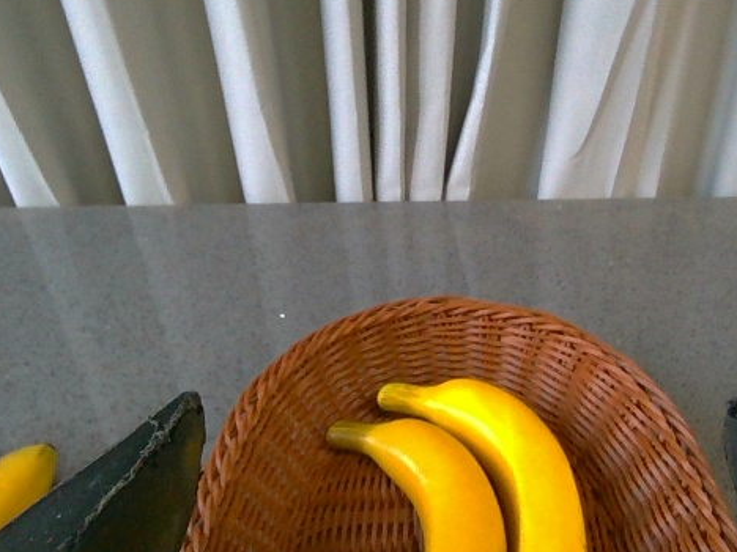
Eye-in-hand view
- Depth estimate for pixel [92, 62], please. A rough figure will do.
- 24 in
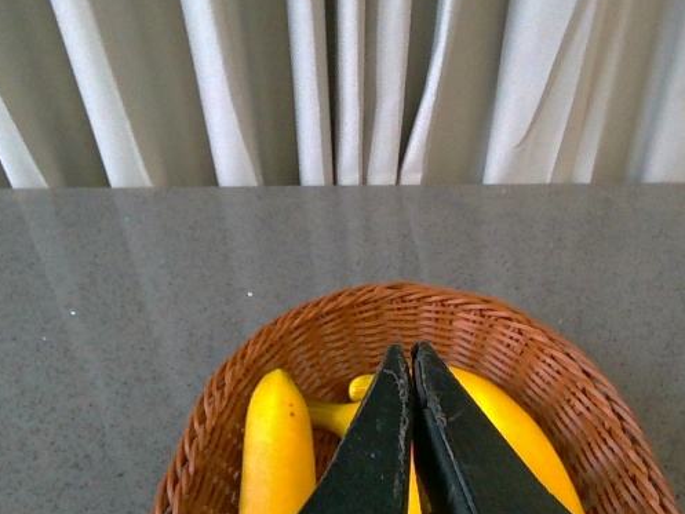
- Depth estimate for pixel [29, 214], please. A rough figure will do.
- 25 in
